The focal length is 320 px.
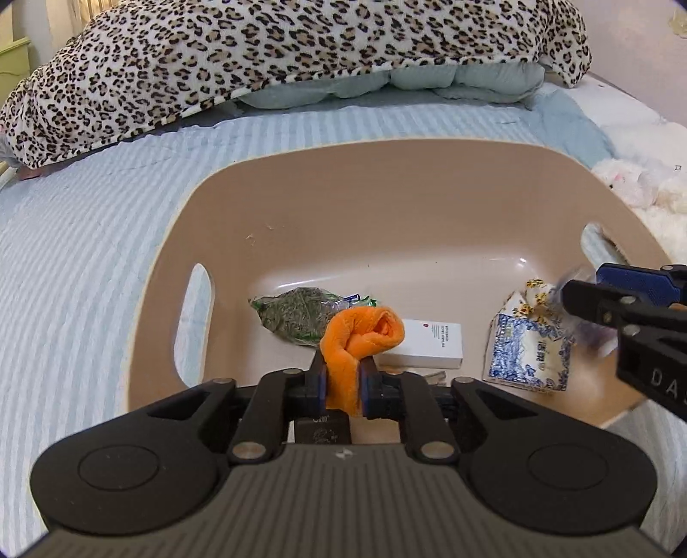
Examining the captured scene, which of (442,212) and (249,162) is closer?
(249,162)

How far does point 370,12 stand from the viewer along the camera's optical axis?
40.1 cm

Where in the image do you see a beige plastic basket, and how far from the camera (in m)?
(326, 189), 0.222 m

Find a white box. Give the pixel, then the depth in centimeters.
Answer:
(425, 348), 21.2 centimeters

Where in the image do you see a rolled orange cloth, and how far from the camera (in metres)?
(361, 335), 0.143 metres

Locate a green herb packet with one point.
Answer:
(301, 311)

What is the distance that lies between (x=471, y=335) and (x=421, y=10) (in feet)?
1.789

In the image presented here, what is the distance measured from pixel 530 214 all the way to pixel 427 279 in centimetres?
11.1

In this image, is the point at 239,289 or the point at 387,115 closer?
the point at 239,289

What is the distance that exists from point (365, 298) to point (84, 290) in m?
0.292

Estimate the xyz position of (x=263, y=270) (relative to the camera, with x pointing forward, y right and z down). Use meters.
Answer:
(0.252, -0.065, -0.007)

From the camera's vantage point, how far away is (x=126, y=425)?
58mm

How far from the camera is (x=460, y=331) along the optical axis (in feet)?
0.756

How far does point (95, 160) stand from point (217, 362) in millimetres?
584

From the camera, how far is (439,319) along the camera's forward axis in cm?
23.8

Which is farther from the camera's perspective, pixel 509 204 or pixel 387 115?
pixel 387 115

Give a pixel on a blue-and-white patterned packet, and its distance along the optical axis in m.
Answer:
(528, 348), 0.190 m

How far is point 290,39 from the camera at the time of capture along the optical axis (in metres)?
0.420

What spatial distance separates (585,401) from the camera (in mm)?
175

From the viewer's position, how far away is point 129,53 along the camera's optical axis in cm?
38.5

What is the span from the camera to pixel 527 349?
0.190 metres

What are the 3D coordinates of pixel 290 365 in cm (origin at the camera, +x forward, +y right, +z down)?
(22.0, -3.8, 6.1)
